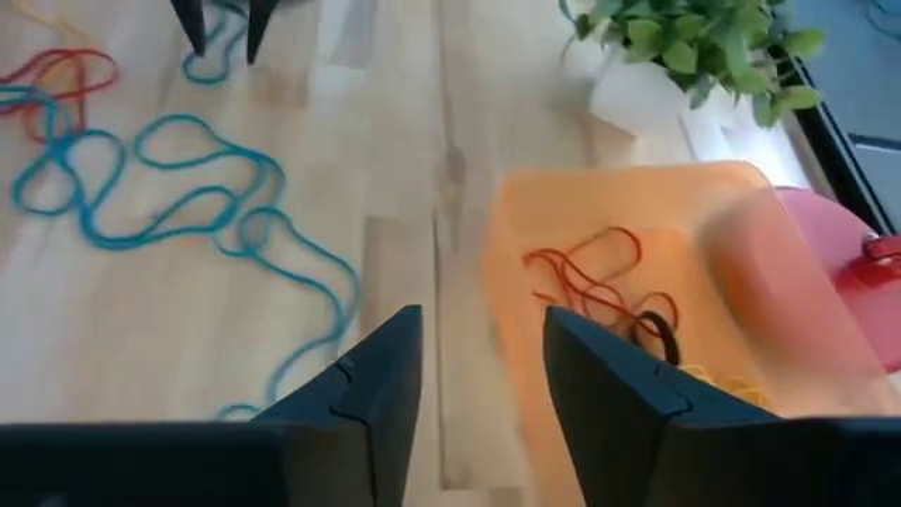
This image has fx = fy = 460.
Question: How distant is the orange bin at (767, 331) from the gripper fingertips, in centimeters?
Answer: 27.5 cm

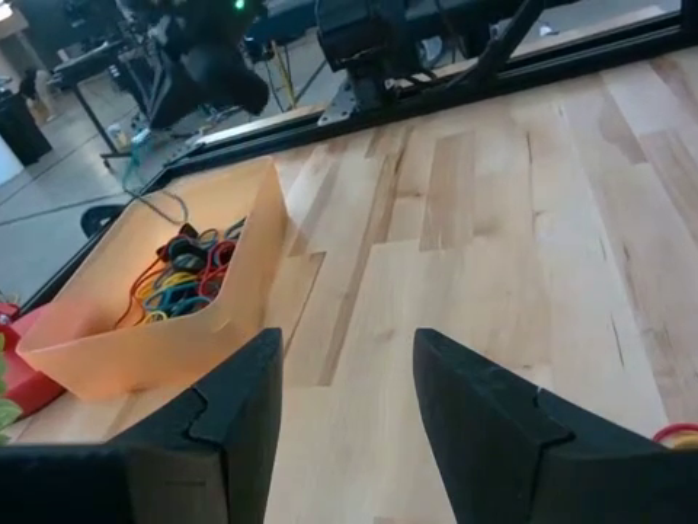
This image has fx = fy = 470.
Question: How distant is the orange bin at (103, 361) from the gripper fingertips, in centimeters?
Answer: 29.6 cm

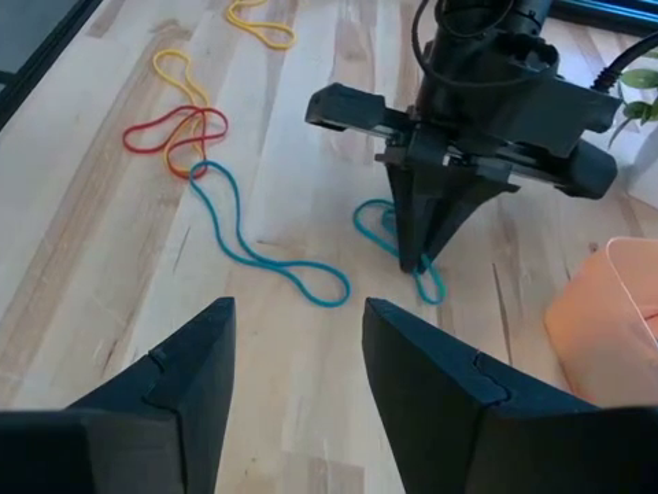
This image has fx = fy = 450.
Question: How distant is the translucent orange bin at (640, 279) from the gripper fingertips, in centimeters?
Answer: 28.1 cm

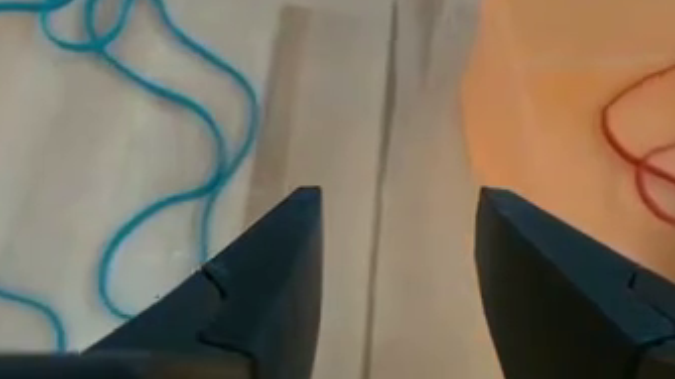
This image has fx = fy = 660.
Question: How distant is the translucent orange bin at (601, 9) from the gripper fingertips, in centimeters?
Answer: 15.5 cm

